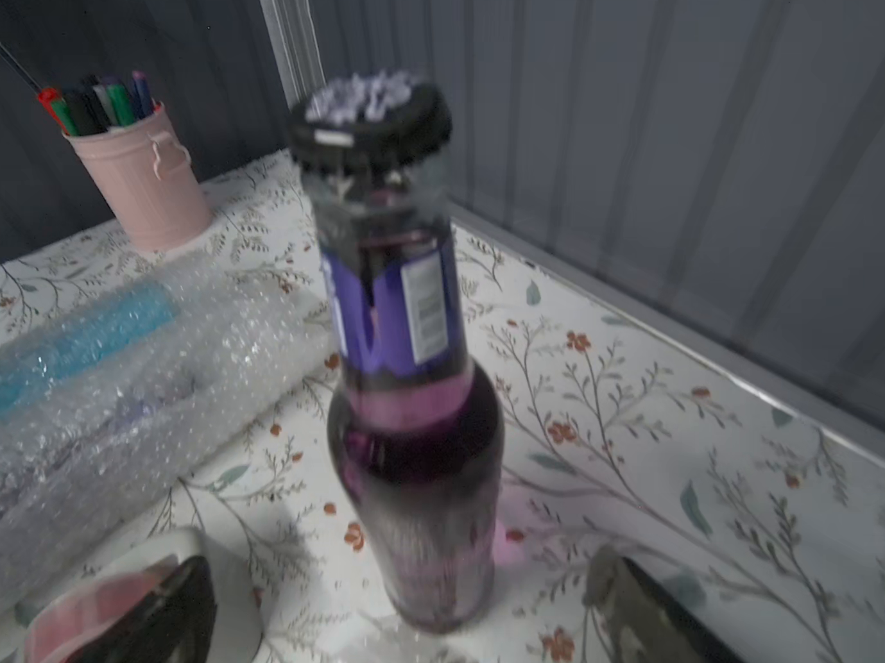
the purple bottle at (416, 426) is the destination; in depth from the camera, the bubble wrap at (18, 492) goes closer
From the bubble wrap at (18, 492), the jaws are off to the right as seen in the photo.
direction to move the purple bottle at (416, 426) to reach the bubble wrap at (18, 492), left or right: left
